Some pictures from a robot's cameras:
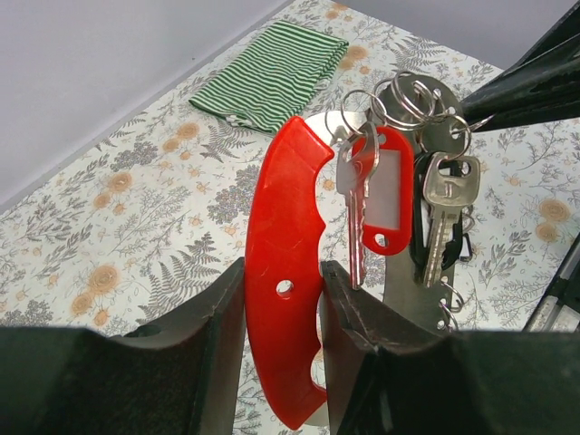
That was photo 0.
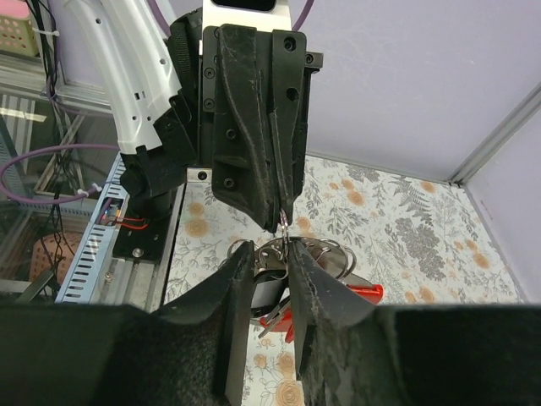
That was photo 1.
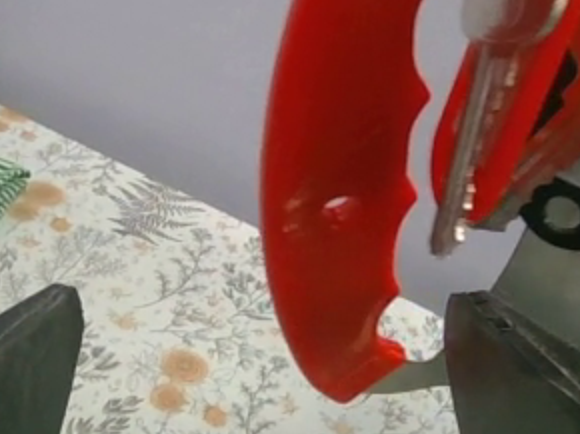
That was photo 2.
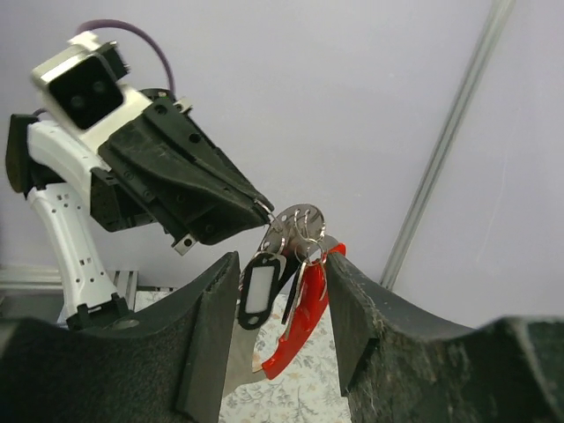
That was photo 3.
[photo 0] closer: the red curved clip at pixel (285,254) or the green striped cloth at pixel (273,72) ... red curved clip
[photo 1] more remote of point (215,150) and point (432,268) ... point (432,268)
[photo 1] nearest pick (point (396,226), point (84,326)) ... point (84,326)
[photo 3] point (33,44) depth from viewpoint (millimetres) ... 594
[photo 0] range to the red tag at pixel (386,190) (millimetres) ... 125
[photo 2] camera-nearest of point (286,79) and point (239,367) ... point (286,79)
